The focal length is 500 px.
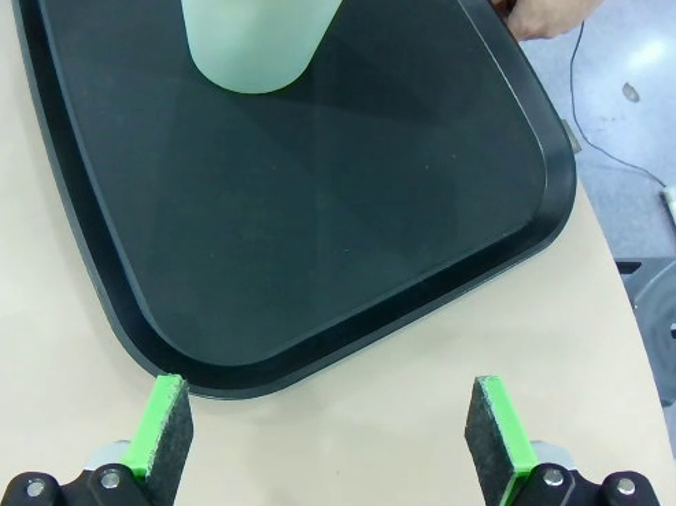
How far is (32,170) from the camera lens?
21.7 centimetres

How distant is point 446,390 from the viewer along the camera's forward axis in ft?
0.813

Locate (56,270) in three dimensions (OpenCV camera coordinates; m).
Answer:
(-0.136, 0.008, 0.213)

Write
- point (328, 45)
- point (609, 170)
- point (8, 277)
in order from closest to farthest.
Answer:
point (8, 277)
point (328, 45)
point (609, 170)

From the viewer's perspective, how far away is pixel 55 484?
85 mm

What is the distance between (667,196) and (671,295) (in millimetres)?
567

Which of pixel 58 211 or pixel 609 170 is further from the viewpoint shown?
pixel 609 170

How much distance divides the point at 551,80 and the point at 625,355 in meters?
1.212

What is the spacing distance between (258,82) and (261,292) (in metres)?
0.104

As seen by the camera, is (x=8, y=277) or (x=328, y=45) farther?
(x=328, y=45)

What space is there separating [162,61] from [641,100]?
1.600 m

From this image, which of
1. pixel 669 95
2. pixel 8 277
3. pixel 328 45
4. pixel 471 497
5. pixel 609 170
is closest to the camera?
pixel 8 277

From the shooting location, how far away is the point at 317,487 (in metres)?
0.224

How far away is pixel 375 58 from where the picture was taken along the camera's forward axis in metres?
0.268

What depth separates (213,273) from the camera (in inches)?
9.00

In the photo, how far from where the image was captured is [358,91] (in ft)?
0.859

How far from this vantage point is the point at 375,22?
0.893 feet

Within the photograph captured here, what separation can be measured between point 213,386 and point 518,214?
0.621ft

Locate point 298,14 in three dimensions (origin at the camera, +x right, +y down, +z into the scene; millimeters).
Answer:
(-15, -94, 179)

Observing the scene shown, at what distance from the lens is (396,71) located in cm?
26.9

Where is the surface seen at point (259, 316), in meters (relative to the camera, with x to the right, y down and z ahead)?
(-0.037, 0.030, 0.230)

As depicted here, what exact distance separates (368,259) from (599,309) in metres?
0.155

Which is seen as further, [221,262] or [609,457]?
[609,457]
